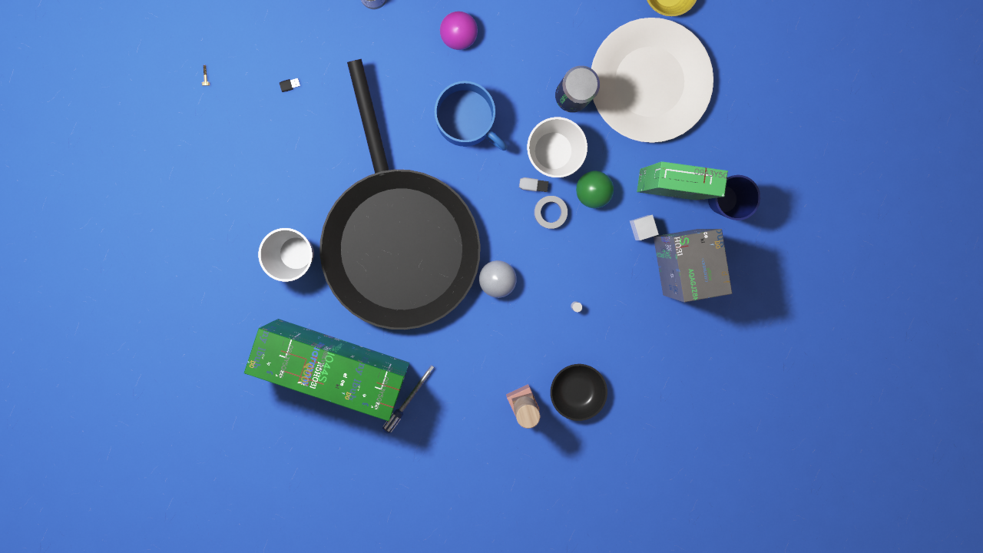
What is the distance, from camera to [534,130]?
5.320 feet

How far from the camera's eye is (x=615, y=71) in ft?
5.552

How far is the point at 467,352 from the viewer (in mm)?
1709

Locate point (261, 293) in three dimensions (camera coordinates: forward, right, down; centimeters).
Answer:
(169.7, -35.2, 2.5)

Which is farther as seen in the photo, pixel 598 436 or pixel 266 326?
pixel 598 436

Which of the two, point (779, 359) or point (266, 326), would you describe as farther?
point (779, 359)

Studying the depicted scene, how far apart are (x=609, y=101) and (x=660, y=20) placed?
0.144 m

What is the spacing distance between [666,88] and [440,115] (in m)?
0.349

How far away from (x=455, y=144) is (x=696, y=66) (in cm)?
38.6

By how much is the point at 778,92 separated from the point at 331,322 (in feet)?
2.538

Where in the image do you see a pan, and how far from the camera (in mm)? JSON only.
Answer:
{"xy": [397, 239], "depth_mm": 1695}

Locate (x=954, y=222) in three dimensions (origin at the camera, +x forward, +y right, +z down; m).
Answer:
(1.721, 0.719, -0.084)

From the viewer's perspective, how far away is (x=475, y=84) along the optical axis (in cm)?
160.7

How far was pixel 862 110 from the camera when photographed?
5.609ft

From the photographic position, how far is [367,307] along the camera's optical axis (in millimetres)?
1682

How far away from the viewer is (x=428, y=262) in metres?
1.698

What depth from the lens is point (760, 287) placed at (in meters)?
1.717

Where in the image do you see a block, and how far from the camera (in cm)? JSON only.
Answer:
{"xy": [643, 227], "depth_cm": 166.7}
